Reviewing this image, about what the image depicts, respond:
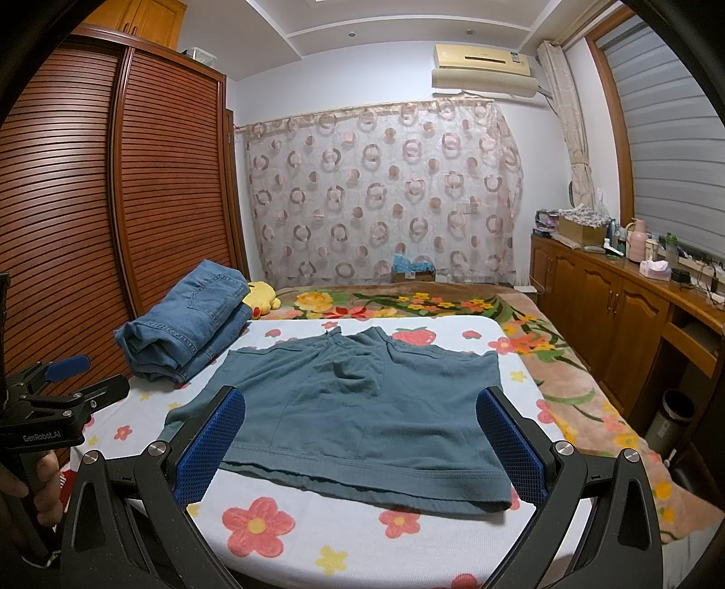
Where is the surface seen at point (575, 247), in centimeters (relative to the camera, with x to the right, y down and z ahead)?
(119.2, -35.2, 124.9)

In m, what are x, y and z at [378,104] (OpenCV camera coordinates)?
(0.143, -1.470, 1.698)

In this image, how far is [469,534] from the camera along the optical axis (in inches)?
5.88

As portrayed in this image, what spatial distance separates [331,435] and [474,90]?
2.298m

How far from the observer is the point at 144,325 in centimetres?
36.8

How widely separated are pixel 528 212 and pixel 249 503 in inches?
87.01

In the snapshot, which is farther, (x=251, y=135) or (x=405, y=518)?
(x=251, y=135)

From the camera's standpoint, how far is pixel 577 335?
3.962ft

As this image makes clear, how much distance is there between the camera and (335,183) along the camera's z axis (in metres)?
1.910

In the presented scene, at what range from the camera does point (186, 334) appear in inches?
16.25

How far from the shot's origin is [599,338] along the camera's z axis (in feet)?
3.301

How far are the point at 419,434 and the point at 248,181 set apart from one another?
2238 mm

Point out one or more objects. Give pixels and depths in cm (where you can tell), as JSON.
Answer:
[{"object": "floral blanket", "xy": [408, 304], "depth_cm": 111.4}, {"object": "yellow plush toy", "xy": [262, 292]}, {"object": "louvred wooden wardrobe", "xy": [113, 190]}]

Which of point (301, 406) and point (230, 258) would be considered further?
point (230, 258)

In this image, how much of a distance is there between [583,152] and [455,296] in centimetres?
144.0

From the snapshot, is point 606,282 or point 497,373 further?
point 606,282

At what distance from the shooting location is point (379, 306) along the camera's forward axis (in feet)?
3.593

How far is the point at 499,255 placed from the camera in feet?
6.181
